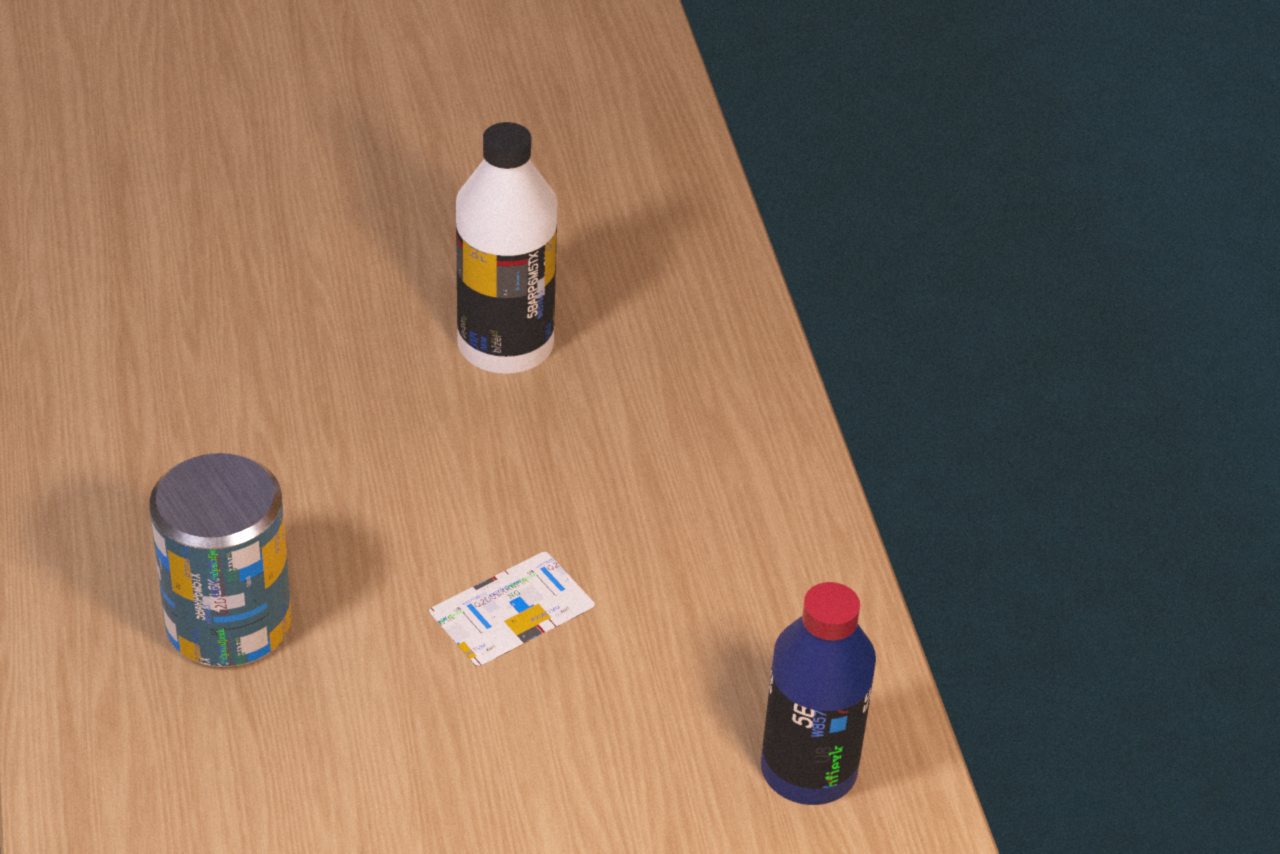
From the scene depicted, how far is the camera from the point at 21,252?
176.8 centimetres

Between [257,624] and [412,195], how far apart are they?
1.433 feet

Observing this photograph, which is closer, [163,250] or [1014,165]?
[163,250]

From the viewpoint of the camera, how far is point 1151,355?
2.996 m

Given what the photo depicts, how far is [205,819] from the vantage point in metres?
1.437

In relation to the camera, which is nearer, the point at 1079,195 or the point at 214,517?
the point at 214,517

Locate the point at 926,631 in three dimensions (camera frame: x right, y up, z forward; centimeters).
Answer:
(29.5, -21.1, 268.1)

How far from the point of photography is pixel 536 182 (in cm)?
162.2

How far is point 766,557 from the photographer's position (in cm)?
159.5

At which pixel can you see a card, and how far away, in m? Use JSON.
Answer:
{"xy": [511, 608], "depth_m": 1.556}

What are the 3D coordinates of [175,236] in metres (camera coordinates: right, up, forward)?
(-0.319, 0.131, 1.786)

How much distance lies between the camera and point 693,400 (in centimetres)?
169.1

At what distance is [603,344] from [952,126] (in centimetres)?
164.8

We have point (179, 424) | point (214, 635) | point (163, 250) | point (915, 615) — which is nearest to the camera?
point (214, 635)

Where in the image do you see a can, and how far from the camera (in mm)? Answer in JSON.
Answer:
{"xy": [221, 559], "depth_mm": 1446}

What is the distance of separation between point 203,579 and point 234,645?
2.31 inches

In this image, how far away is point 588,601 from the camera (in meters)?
1.562

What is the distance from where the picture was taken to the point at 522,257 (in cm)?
163.5

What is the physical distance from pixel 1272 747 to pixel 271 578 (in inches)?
55.54
